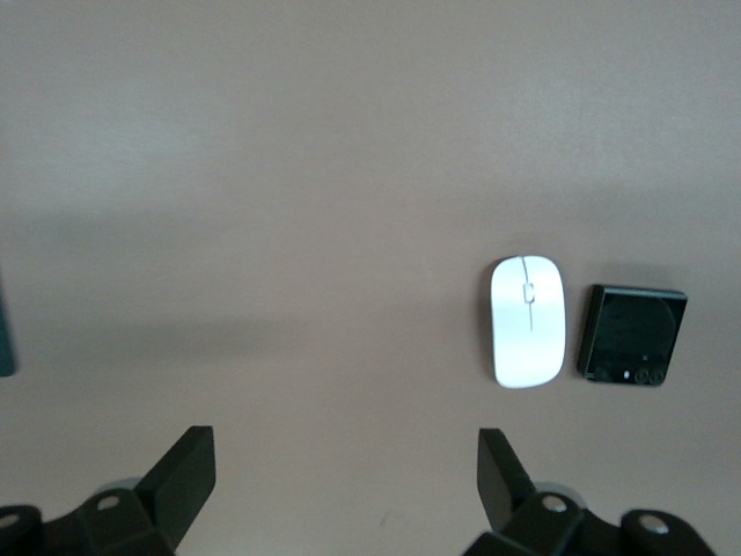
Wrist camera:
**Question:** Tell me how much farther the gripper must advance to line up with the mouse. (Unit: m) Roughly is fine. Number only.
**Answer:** 0.19

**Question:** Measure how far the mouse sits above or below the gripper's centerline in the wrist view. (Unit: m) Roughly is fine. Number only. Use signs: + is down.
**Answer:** -0.02

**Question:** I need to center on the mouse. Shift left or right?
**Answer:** right

